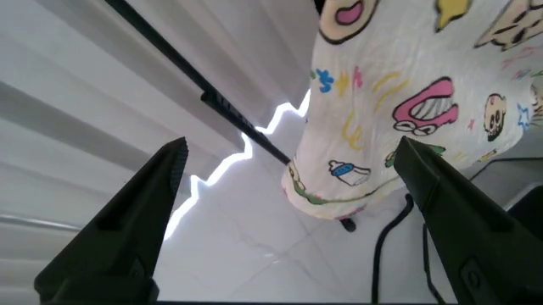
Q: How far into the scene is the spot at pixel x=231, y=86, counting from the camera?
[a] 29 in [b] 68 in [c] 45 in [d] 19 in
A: c
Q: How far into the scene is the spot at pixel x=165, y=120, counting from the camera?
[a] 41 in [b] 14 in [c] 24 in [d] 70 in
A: a
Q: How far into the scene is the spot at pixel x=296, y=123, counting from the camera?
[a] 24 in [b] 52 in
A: b
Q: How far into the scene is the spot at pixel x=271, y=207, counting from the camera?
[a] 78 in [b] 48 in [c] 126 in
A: b
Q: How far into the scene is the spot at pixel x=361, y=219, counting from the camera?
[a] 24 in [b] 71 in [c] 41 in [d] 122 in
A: c
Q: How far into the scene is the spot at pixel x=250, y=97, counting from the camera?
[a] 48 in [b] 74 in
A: a
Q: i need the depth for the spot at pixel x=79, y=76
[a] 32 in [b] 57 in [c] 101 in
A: a
